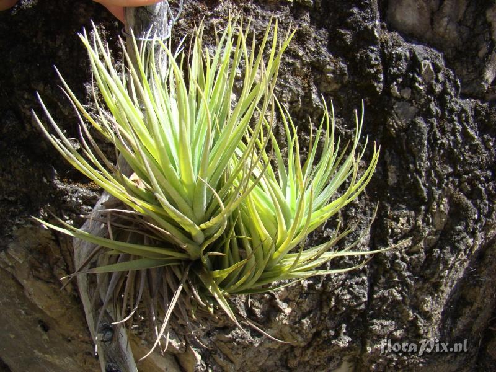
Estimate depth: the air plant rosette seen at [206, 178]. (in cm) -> 46.6 cm
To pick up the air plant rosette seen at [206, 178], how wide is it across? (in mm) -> 230 mm
